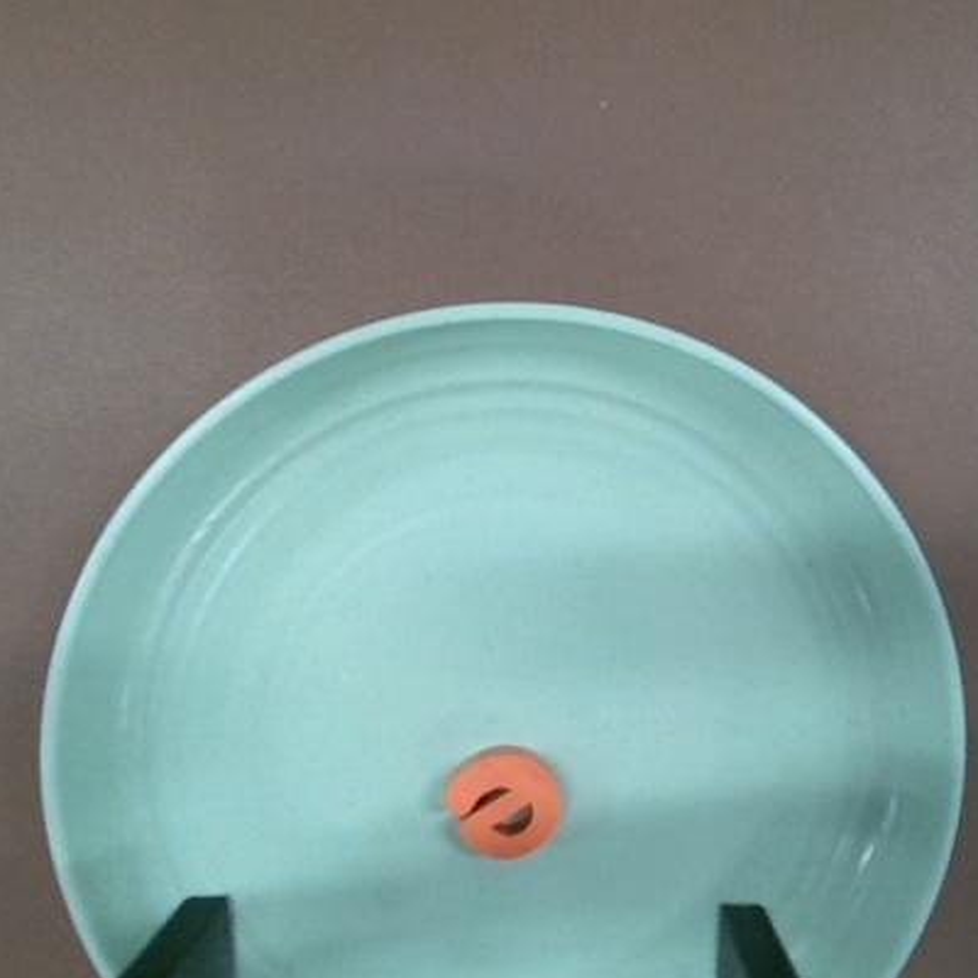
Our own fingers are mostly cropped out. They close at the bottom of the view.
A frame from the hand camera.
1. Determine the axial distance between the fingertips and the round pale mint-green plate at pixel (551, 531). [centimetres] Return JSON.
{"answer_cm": 5.9}
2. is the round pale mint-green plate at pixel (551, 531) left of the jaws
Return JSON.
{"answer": false}
